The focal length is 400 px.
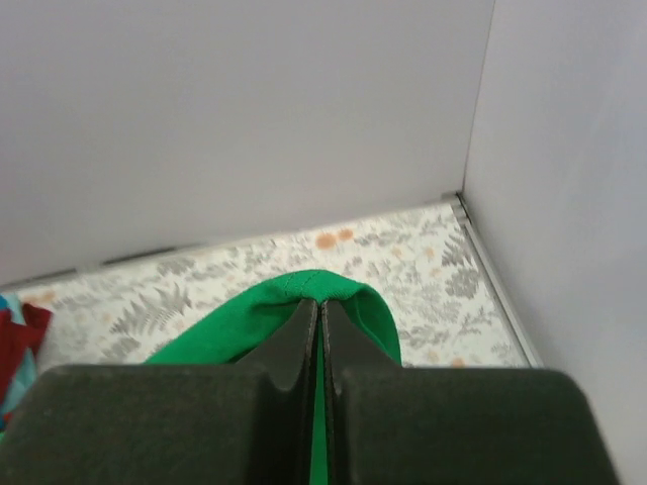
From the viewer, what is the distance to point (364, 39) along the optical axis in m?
0.533

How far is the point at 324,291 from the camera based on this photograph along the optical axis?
136 mm

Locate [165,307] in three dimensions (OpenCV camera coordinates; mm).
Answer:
(-293, 112, 732)

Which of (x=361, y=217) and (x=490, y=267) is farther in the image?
(x=361, y=217)

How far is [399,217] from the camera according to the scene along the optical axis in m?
0.774

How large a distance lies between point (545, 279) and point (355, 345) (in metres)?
0.537

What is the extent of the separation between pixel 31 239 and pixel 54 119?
0.300 meters

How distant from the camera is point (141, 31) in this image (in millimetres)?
490

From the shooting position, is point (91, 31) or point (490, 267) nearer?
point (91, 31)

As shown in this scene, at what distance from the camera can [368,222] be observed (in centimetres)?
77.9

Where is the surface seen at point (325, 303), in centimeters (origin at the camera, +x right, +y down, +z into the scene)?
(0.0, 1.8, 12.7)

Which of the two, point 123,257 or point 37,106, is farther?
point 123,257

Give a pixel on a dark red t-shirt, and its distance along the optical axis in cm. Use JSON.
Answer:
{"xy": [18, 338], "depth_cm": 64.2}

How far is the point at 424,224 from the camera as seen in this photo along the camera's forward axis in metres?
0.754

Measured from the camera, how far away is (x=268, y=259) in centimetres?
76.3

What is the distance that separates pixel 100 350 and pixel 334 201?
1.647 ft

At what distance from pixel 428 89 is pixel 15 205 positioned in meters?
0.717

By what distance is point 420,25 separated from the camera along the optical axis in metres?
0.527
